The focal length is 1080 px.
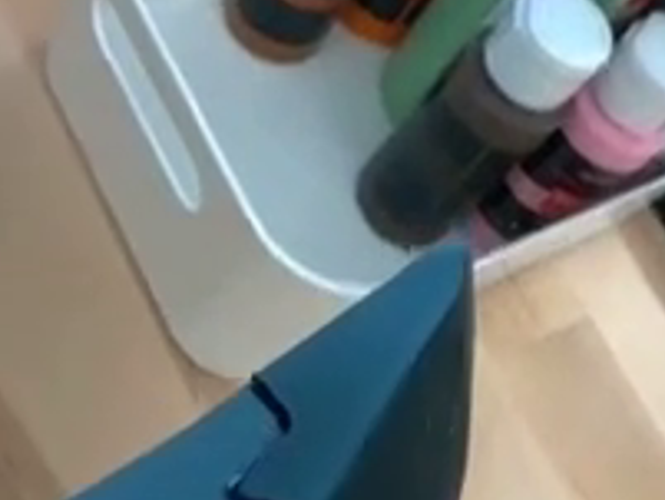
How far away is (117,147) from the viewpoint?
288 mm

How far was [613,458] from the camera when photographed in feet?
1.104

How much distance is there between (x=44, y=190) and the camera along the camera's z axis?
30.9 cm

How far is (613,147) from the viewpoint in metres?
0.286

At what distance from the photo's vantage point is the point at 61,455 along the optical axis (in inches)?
11.11

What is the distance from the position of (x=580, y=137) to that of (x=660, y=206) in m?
0.111

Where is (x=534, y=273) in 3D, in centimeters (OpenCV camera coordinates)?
(6.7, 0.8, 35.5)

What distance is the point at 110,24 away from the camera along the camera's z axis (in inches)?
10.76

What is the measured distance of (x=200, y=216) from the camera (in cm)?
25.6

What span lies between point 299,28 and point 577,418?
0.148m

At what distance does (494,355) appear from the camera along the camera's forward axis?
33.7 cm

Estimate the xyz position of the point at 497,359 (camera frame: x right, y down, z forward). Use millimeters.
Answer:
(52, 34, 337)

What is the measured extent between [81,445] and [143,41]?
0.101m

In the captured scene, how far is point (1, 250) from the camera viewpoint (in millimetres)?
299

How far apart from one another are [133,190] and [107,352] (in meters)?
0.042

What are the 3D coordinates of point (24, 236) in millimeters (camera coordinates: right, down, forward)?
(-77, -5, 302)

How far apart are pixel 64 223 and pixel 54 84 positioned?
39 mm

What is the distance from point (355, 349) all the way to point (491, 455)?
0.814ft
